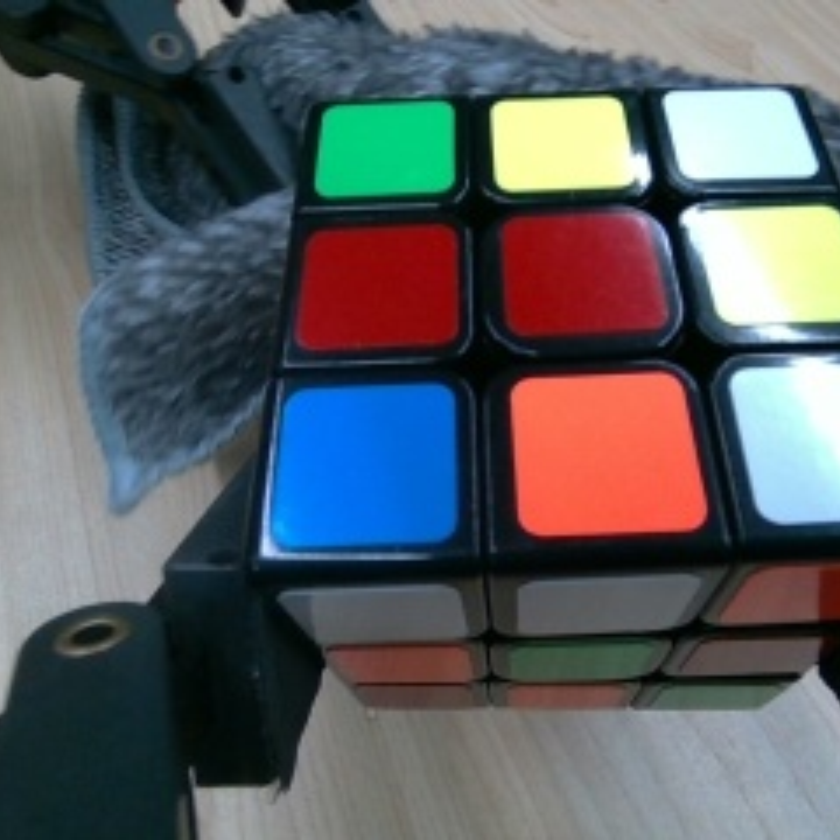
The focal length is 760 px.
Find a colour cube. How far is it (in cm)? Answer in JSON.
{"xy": [603, 484], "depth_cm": 6.5}
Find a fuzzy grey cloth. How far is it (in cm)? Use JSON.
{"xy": [183, 253], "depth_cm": 13.3}
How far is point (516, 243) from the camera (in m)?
0.077
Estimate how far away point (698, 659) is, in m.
0.085
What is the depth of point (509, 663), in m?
0.084
